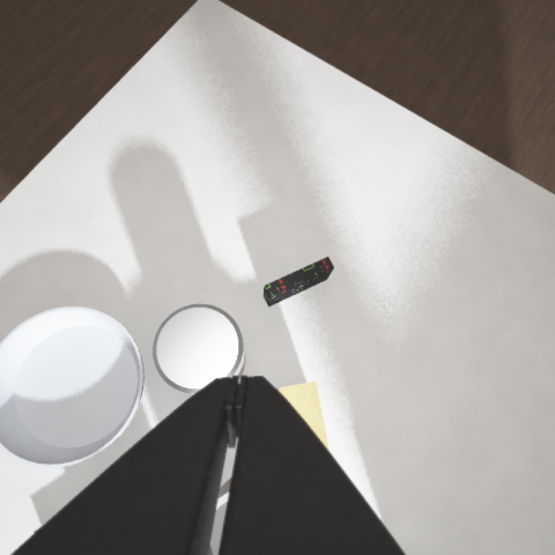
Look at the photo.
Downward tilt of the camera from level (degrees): 73°
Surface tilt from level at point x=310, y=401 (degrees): 0°
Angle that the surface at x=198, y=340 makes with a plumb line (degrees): 90°
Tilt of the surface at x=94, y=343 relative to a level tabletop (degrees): 0°
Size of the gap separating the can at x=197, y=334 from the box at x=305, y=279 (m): 0.05m
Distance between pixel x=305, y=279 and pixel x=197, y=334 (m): 0.13m
